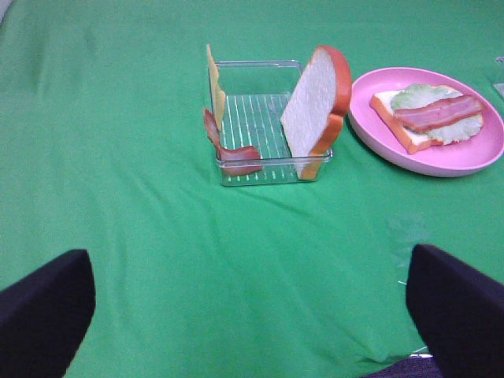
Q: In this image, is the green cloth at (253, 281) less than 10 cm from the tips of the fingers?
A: No
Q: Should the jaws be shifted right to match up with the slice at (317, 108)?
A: Yes
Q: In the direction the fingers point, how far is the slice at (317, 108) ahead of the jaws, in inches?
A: About 12.9 in
